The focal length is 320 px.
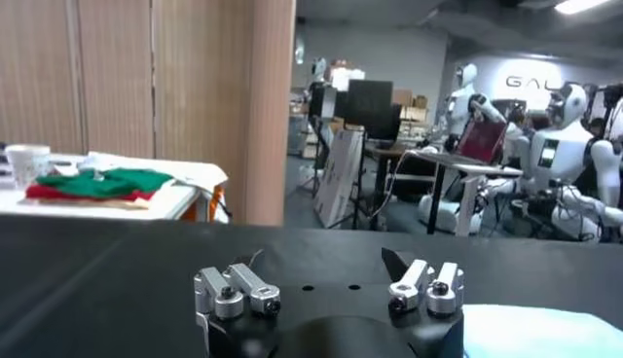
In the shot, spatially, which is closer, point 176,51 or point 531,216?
point 176,51

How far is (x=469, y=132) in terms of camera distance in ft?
6.467

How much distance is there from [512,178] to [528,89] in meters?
5.564

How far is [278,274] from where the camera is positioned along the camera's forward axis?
455 millimetres

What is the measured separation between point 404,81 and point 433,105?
806mm

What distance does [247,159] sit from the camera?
192.5 centimetres

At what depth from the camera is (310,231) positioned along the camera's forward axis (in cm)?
61.2

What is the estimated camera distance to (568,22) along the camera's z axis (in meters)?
5.928

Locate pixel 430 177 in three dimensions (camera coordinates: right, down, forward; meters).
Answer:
(1.456, -0.032, 3.916)

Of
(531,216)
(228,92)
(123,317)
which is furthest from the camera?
(531,216)

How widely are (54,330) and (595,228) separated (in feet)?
7.425

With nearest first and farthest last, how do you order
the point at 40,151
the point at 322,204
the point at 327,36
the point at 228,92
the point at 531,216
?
1. the point at 40,151
2. the point at 228,92
3. the point at 531,216
4. the point at 322,204
5. the point at 327,36

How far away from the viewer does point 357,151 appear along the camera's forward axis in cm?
250.0

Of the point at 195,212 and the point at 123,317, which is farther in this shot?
the point at 195,212

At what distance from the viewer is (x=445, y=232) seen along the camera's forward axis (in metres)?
2.834

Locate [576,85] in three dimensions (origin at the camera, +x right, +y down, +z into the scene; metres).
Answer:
(1.456, -0.522, 1.740)

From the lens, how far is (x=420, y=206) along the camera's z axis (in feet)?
10.537

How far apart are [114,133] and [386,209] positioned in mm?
2650

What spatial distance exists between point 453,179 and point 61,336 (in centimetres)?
342.3

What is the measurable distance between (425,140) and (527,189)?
4.518 ft

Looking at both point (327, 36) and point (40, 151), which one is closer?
point (40, 151)

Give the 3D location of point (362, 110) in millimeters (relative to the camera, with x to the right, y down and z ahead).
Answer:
(356, -491, 2251)

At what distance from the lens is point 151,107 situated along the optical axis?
158.6 centimetres
